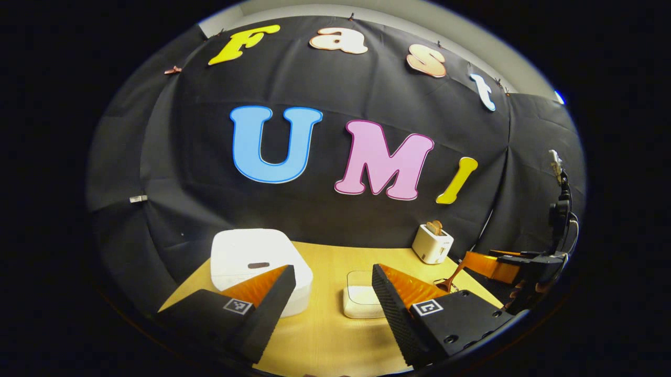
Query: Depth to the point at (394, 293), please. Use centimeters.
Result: The point at (394, 293) has a depth from the camera of 8.8 centimeters.
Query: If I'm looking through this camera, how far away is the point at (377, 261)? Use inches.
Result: From where the picture was taken, the point at (377, 261) is about 27.4 inches away.
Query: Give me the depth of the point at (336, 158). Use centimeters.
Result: Relative to the camera, the point at (336, 158) sits at a depth of 56.9 centimeters.
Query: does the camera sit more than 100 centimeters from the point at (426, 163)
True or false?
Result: false
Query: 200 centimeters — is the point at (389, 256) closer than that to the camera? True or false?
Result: true
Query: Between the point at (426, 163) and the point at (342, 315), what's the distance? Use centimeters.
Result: The point at (426, 163) and the point at (342, 315) are 67.8 centimeters apart.
